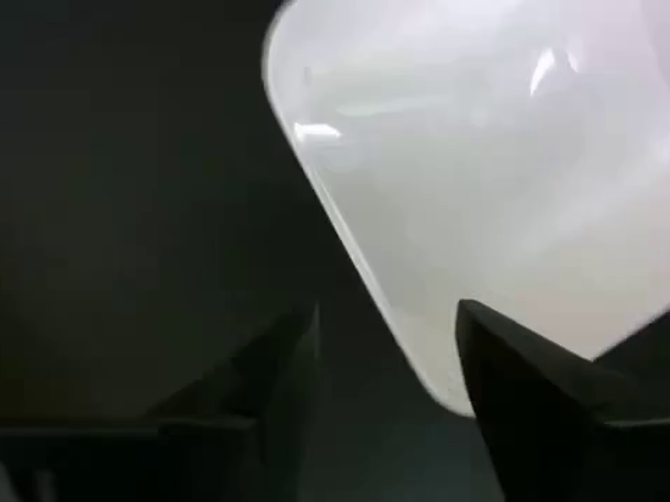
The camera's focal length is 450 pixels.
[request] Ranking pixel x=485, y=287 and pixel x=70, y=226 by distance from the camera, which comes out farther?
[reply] pixel x=485, y=287
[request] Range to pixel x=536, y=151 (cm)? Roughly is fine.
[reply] 22
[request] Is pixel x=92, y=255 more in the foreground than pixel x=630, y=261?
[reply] yes
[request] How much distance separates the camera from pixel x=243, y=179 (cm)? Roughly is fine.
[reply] 20
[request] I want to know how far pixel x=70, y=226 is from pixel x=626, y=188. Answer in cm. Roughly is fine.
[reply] 26
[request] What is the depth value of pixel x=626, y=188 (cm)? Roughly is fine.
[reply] 23
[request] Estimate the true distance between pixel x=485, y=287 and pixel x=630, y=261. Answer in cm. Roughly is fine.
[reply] 8
